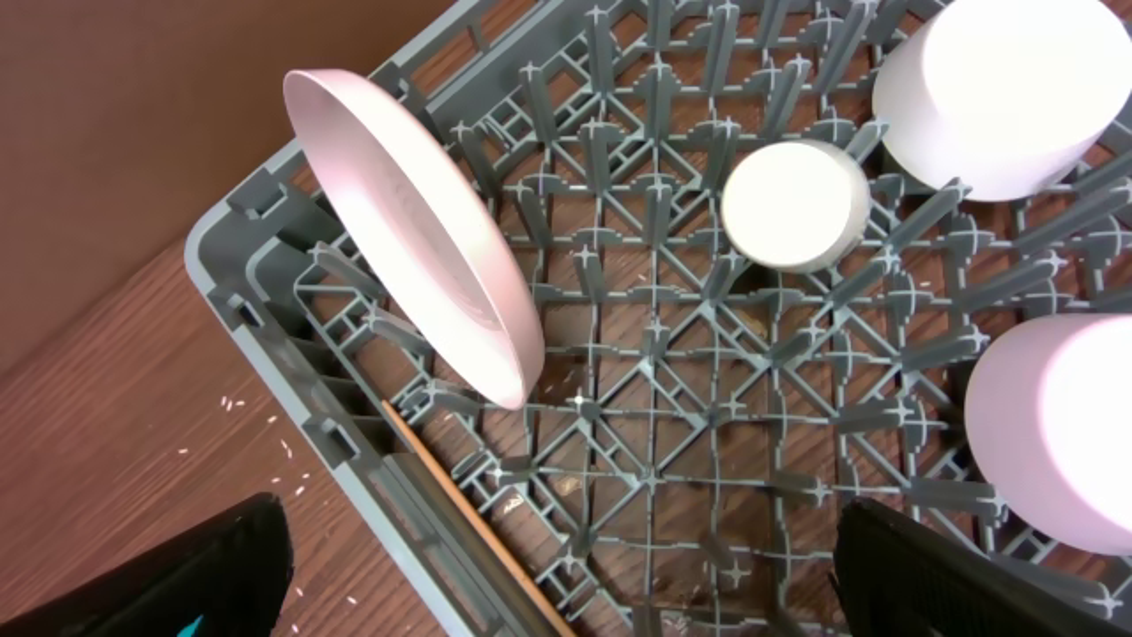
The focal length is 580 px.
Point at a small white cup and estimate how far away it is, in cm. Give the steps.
Pixel: (798, 202)
Endpoints: (722, 206), (869, 206)
Apparent span = 869 - 722 = 147 px
Real span ≈ 7.0 cm
Distance from the camera = focal length * real span / apparent span = 580 * 7.0 / 147 = 27.6 cm
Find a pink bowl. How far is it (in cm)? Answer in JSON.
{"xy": [1062, 425], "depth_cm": 25.2}
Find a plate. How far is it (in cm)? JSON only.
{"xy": [425, 248], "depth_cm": 31.8}
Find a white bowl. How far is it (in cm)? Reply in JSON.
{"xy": [1000, 89], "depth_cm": 28.6}
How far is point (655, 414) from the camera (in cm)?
35.5
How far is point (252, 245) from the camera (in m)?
0.350
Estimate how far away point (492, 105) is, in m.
0.401
